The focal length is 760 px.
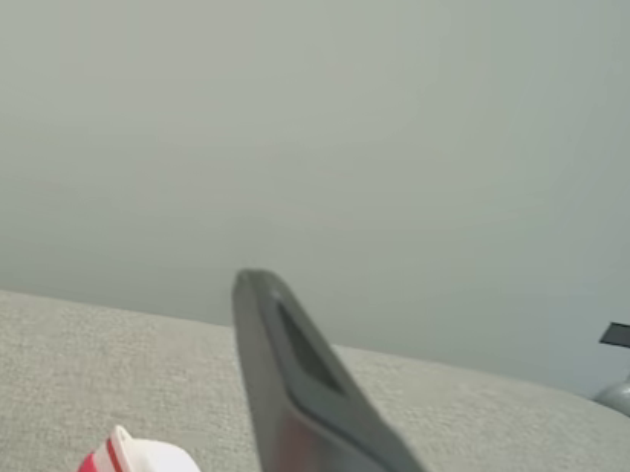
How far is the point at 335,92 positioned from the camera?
52.5 centimetres

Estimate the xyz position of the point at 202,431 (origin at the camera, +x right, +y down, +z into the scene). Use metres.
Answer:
(-0.046, 0.083, 0.320)

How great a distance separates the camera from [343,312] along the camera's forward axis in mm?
623

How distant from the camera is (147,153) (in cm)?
53.2

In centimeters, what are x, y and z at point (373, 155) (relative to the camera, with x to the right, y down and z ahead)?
(3.7, -5.6, 55.4)

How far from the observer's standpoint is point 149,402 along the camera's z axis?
1.066 ft

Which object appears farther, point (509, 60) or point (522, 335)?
point (522, 335)

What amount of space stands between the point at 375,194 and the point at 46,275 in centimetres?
25.6

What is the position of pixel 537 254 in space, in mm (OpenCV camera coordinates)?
(149, 13, 611)

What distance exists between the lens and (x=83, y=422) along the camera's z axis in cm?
29.8

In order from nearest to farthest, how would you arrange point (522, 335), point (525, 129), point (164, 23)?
1. point (164, 23)
2. point (525, 129)
3. point (522, 335)

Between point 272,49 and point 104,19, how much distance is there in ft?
0.366

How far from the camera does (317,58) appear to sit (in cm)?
51.1

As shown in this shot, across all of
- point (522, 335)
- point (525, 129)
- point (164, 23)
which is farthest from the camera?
point (522, 335)

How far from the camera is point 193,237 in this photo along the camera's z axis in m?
0.575

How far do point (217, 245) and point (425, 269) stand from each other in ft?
0.497

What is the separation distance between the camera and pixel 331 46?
509 millimetres

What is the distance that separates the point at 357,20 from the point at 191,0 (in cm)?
10.3

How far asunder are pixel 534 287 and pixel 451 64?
0.192m

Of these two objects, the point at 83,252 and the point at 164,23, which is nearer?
the point at 164,23

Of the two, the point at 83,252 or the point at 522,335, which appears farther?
the point at 522,335

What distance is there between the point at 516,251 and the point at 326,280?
0.131 metres

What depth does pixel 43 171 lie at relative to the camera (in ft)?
1.742
